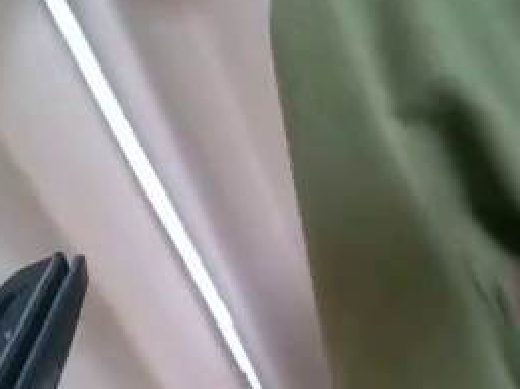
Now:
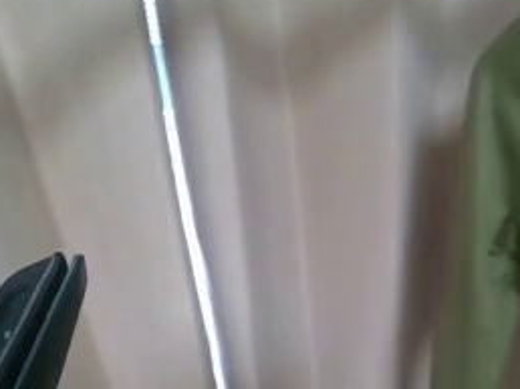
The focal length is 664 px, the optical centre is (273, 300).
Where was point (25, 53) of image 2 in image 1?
out of view
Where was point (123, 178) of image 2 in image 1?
[61, 119]
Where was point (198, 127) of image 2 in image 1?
[108, 57]
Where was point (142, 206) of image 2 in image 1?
[84, 141]
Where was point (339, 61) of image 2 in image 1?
out of view
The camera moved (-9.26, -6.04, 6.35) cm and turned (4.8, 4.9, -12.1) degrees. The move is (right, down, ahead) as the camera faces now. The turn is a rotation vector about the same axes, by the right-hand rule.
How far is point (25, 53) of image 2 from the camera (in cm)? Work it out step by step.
Same point in image 1: out of view, so can't triangulate
Depth by eye ≈ 50.1 cm
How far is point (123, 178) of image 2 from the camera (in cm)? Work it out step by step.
Same point in image 1: (61, 119)
Lens distortion: small
Without the rotation = (61, 119) rotated by (-4.8, -4.9, 12.1) degrees = (40, 127)
Disparity in x = 40 − 123 = -83 px
Pixels from centre = 40 − 273 = -233 px
Depth = (focal length × move right − pixels from centre × move ahead) / disparity = (664 × (-9.26) − (-233) × 6.35) / (-83) = (-6148.64 − (-1479.55)) / (-83) = -4669.09 / (-83) = 56.3 cm
